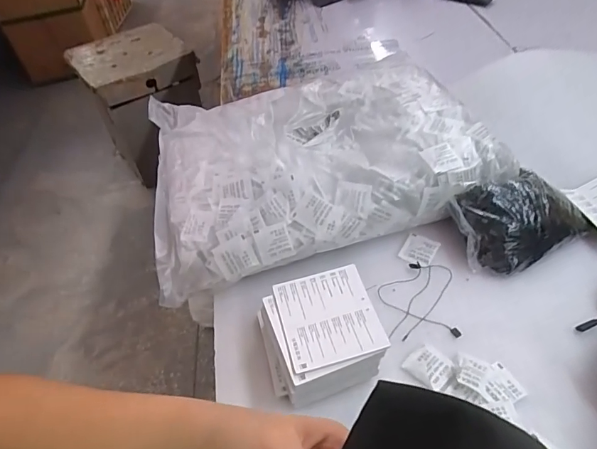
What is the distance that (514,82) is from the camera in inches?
26.12

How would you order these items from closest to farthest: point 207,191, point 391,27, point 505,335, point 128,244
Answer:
point 505,335, point 207,191, point 391,27, point 128,244

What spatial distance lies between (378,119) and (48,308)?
1.470 metres

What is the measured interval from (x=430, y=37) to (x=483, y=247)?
2.178 feet

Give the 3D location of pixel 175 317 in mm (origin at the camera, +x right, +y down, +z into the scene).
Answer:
(-395, 300, 1393)

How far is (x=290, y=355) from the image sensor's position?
1.311 ft

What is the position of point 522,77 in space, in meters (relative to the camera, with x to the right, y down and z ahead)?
(0.346, -0.227, 0.669)

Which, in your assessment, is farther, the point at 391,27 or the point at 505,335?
the point at 391,27

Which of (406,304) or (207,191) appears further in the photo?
(207,191)

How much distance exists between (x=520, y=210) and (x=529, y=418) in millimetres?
222

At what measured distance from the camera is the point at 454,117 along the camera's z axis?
0.580 meters

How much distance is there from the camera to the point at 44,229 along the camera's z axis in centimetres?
189.3

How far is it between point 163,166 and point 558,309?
527 mm

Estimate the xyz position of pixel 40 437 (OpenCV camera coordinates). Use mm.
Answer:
(-181, 149, 302)

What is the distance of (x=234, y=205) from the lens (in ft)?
1.680

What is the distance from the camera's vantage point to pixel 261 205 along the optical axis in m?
0.504

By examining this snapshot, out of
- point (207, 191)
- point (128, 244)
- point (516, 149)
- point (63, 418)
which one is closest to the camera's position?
point (63, 418)

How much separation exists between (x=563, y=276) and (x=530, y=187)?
10.8 cm

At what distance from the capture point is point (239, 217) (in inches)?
19.96

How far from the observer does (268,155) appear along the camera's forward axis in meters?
0.537

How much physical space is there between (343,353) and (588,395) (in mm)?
239

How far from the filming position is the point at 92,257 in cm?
187.9

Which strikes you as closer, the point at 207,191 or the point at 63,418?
the point at 63,418
